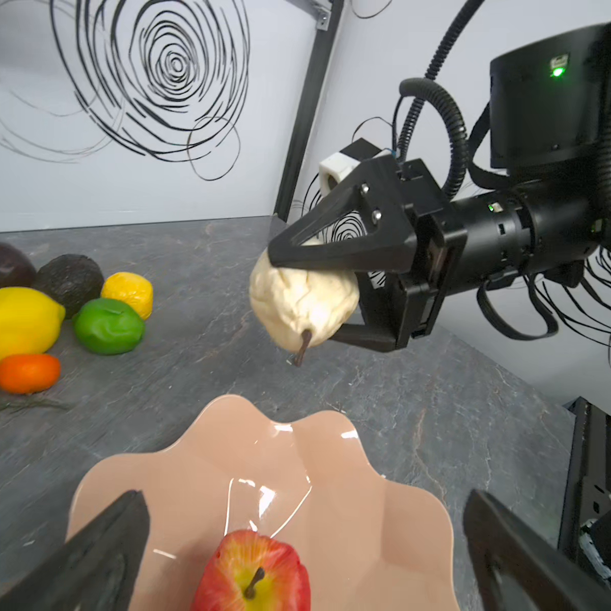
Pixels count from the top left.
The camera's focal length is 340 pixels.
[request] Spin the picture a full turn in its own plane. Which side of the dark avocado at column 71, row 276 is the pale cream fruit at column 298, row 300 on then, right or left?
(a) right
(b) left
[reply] a
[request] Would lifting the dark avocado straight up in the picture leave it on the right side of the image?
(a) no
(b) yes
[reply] a
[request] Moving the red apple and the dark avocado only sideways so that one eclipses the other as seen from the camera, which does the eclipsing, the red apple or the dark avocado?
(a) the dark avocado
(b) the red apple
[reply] b
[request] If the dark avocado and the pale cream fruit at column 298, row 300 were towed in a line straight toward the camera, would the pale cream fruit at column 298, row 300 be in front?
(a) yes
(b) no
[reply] a
